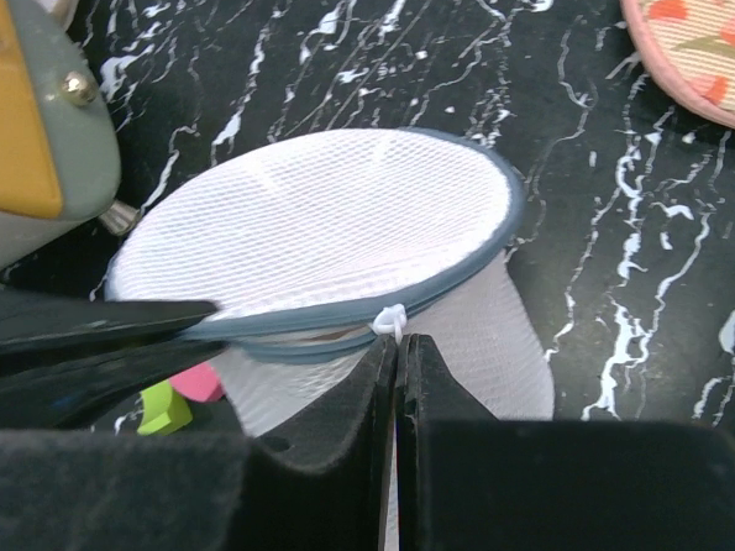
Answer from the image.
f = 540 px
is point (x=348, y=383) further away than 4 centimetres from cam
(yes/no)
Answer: yes
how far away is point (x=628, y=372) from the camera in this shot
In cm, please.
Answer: 30 centimetres
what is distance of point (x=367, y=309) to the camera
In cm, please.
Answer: 15 centimetres
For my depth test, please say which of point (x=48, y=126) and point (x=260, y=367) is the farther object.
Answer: point (x=48, y=126)
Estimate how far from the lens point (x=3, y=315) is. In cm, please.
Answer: 12 centimetres
